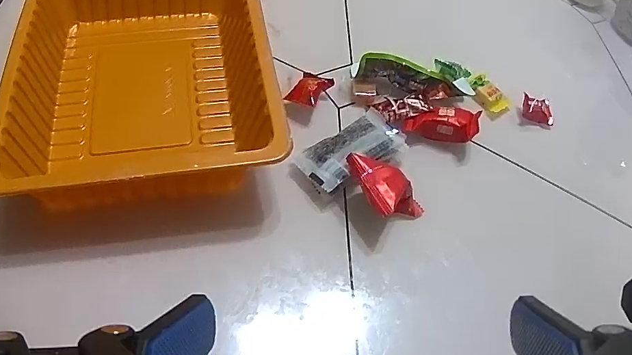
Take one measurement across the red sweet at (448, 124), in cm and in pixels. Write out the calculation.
Physical size ~ 6.4 cm
Opposite edges: (406, 120), (479, 127)
Size in pixels = sqrt((479 - 406)**2 + (127 - 120)**2) = 73 px
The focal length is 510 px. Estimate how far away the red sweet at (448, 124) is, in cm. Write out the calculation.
Depth = focal length * physical size / size in pixels = 510 * 6.4 / 73 = 44.7 cm
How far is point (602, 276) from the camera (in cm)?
40.9
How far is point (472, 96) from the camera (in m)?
0.463
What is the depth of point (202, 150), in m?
0.393
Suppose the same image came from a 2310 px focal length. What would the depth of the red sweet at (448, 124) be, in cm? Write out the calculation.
Depth = focal length * physical size / size in pixels = 2310 * 6.4 / 73 = 202.5 cm
